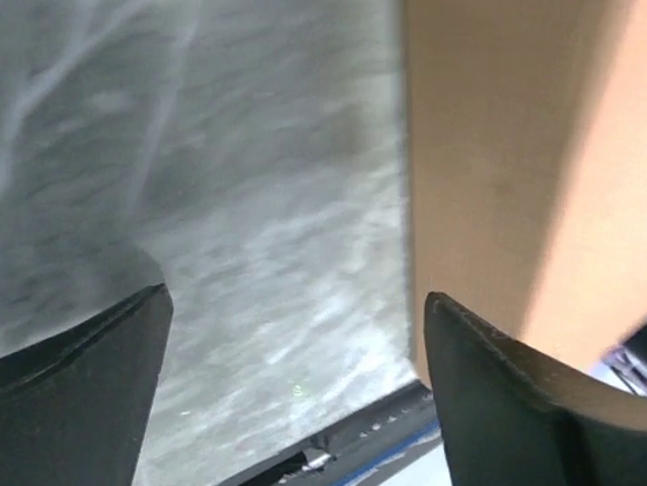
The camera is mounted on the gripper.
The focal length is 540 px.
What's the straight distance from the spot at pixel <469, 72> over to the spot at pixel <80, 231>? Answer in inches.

4.0 in

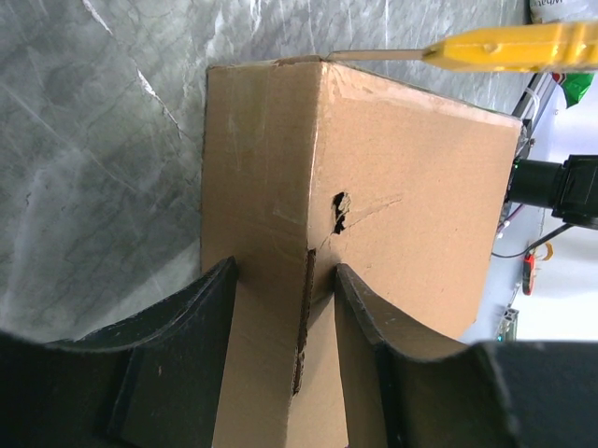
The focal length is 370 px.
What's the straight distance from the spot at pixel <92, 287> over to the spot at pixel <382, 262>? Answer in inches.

4.9 in

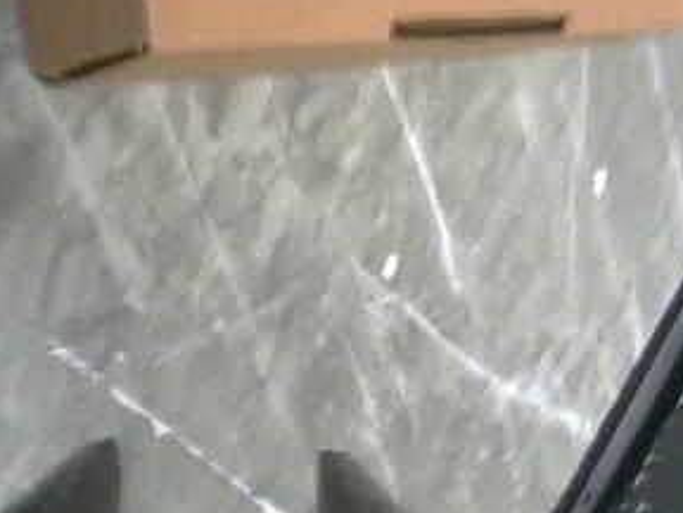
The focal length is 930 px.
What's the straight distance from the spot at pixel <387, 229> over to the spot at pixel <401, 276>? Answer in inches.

0.7 in

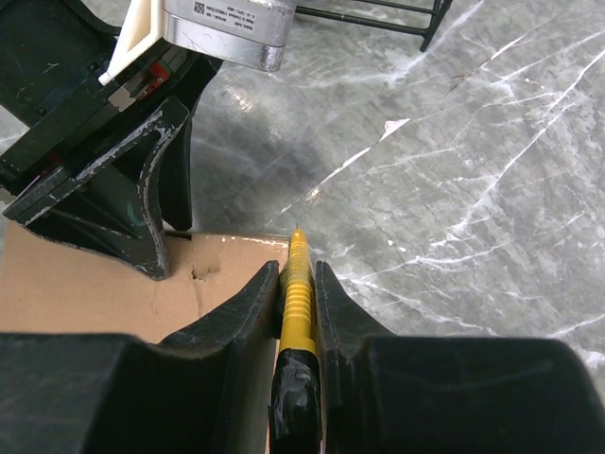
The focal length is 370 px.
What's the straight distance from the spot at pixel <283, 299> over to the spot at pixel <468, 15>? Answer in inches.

11.4 in

